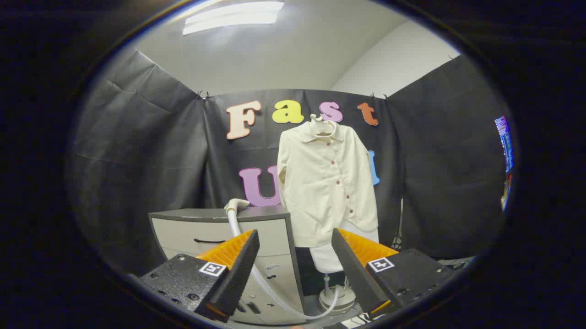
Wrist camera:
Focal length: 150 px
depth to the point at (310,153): 631 millimeters
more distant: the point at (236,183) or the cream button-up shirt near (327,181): the point at (236,183)
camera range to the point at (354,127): 1105 millimeters
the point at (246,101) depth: 997 millimeters
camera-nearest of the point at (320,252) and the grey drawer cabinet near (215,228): the grey drawer cabinet near (215,228)
